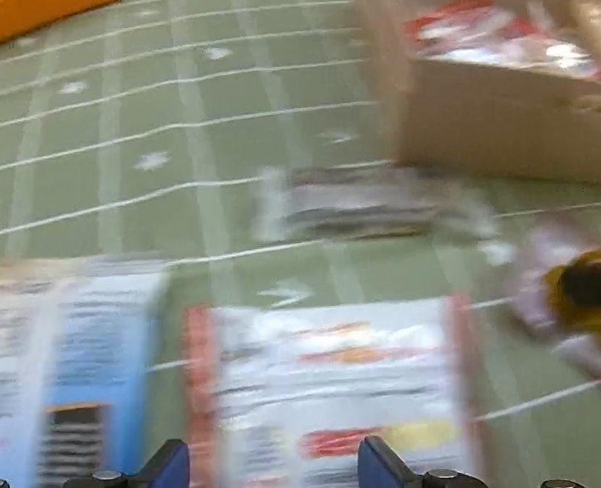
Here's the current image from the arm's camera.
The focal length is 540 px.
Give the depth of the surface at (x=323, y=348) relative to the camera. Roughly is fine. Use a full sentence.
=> Seen from the camera, the surface at (x=323, y=348) lies at a depth of 19 centimeters.
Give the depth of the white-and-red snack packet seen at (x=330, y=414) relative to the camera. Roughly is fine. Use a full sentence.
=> Seen from the camera, the white-and-red snack packet seen at (x=330, y=414) lies at a depth of 17 centimeters.
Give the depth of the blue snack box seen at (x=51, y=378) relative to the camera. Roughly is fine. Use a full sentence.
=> Seen from the camera, the blue snack box seen at (x=51, y=378) lies at a depth of 17 centimeters.
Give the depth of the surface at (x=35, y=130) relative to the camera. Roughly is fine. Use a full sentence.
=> Seen from the camera, the surface at (x=35, y=130) lies at a depth of 29 centimeters.
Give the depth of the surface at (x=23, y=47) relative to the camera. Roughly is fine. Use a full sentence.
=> Seen from the camera, the surface at (x=23, y=47) lies at a depth of 37 centimeters.
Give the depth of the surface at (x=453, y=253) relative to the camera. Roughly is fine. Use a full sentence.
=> Seen from the camera, the surface at (x=453, y=253) lies at a depth of 23 centimeters.
